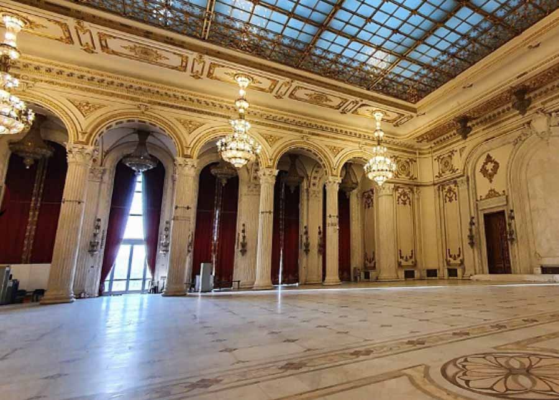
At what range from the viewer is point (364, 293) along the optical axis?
6566 millimetres

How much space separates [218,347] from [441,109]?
11.0 metres

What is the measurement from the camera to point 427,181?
12008mm

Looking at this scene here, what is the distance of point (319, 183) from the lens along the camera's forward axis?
12258 millimetres

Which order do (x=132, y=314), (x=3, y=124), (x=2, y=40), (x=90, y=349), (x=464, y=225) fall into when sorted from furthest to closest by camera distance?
(x=464, y=225), (x=2, y=40), (x=3, y=124), (x=132, y=314), (x=90, y=349)

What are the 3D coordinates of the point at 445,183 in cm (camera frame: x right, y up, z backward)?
(638, 62, -1145)

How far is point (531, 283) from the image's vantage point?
7652mm

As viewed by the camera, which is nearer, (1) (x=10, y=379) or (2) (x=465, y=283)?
(1) (x=10, y=379)

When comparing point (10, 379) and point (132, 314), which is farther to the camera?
point (132, 314)

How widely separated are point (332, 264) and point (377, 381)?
842cm

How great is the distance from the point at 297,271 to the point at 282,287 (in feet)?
6.15

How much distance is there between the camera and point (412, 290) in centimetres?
673

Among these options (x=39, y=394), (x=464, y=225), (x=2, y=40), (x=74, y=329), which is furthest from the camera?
(x=464, y=225)

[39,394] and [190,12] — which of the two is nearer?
[39,394]

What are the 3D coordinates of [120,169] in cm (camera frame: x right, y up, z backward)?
(-552, 106, -1029)

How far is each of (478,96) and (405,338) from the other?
9697 millimetres

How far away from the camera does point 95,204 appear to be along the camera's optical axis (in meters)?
9.15

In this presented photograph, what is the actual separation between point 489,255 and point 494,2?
7355 mm

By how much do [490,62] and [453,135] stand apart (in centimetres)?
346

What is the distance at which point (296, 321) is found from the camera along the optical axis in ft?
11.0

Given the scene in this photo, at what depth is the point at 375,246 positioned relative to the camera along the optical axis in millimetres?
11992

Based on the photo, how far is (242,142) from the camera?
7320mm

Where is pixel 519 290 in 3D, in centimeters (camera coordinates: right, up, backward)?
(485, -182, -599)
